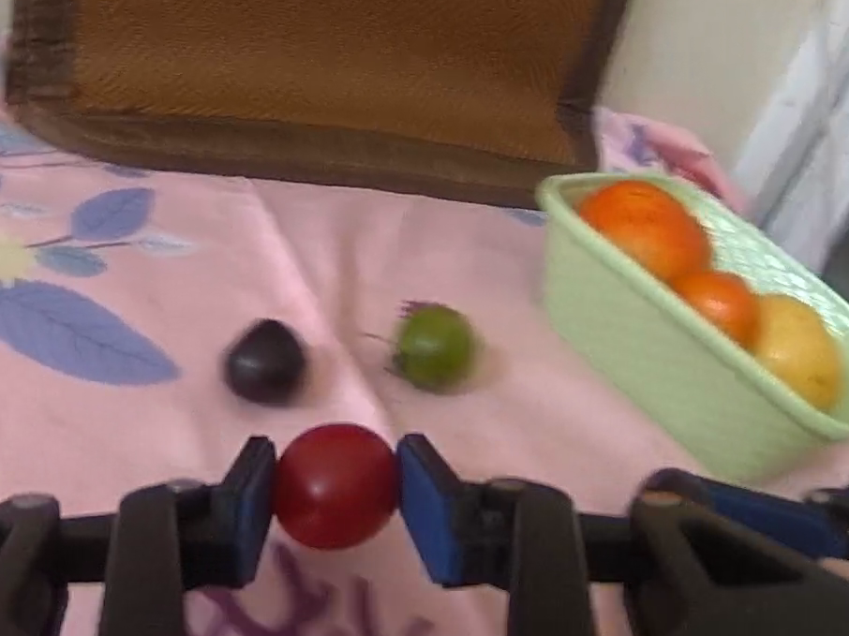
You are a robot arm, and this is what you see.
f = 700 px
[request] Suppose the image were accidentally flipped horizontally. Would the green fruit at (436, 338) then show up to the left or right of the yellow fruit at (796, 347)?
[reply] right
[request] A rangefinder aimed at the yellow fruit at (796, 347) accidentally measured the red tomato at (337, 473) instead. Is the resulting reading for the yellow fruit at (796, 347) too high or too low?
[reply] too low
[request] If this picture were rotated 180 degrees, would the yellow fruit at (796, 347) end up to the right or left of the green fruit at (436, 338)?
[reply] left
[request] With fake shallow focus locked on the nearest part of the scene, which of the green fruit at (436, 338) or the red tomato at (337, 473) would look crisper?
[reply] the red tomato
